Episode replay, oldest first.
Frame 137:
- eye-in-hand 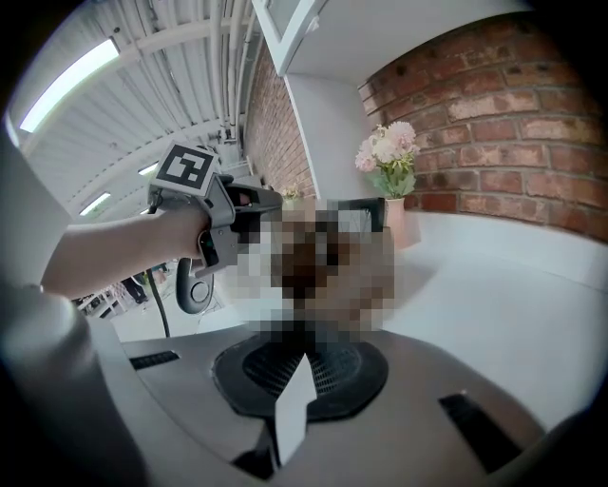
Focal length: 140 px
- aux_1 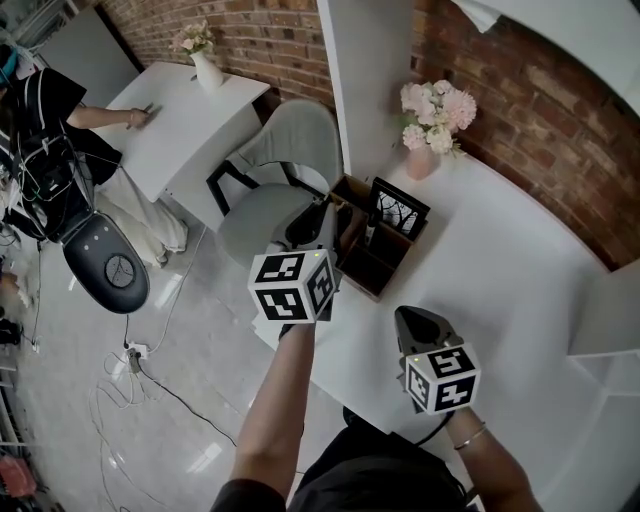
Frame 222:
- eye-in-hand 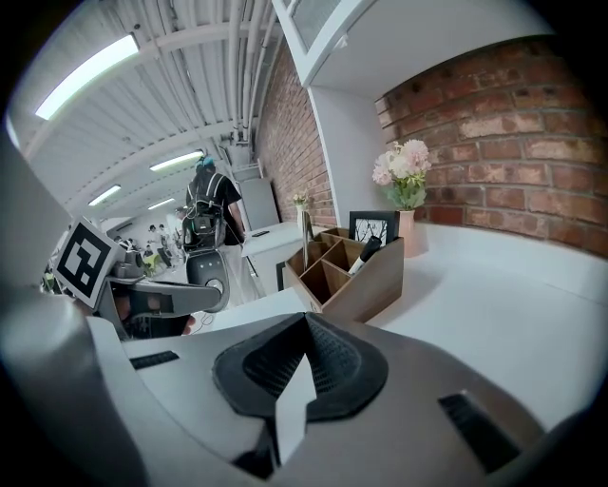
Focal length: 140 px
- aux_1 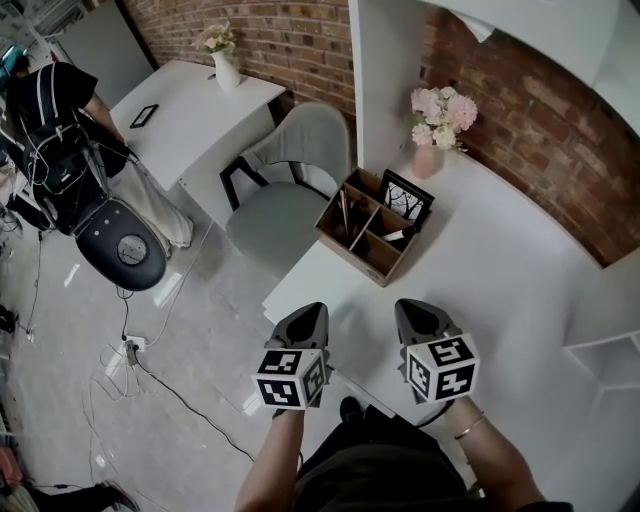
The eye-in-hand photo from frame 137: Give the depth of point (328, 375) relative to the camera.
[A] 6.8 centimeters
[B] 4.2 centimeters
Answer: [A]
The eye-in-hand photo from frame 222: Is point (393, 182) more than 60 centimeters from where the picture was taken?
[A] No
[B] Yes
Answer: [A]
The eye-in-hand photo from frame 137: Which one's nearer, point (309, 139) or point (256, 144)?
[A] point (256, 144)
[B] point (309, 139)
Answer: [B]
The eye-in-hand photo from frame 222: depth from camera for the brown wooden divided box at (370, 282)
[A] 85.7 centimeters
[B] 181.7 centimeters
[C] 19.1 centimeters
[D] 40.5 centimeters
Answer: [C]
